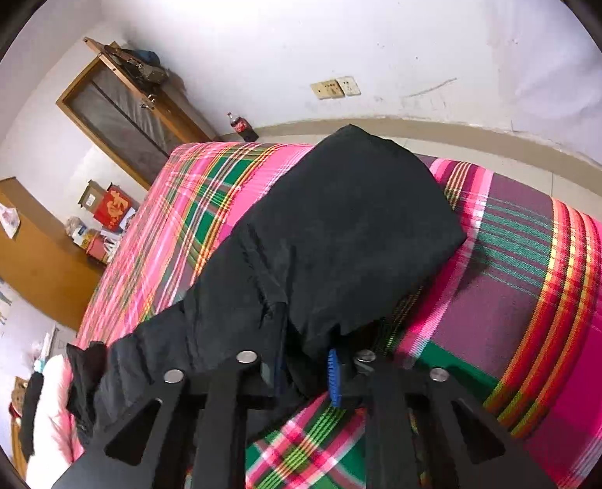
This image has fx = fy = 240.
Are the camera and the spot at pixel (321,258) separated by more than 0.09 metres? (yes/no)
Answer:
yes
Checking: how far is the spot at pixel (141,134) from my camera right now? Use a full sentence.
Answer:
The estimated depth of the spot at pixel (141,134) from the camera is 2.131 metres.
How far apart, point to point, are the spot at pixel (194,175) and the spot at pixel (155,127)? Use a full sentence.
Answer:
The straight-line distance between the spot at pixel (194,175) and the spot at pixel (155,127) is 2.661 metres.
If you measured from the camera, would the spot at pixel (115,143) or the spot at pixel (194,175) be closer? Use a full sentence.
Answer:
For the spot at pixel (115,143) versus the spot at pixel (194,175), closer to the camera is the spot at pixel (194,175).
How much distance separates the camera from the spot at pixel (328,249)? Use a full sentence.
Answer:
The spot at pixel (328,249) has a depth from the camera of 0.115 metres.
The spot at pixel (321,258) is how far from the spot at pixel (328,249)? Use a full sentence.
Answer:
A string stretched from the spot at pixel (328,249) to the spot at pixel (321,258) would measure 0.005 metres.
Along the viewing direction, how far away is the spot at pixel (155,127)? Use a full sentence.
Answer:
The camera sees the spot at pixel (155,127) at a depth of 2.214 metres.
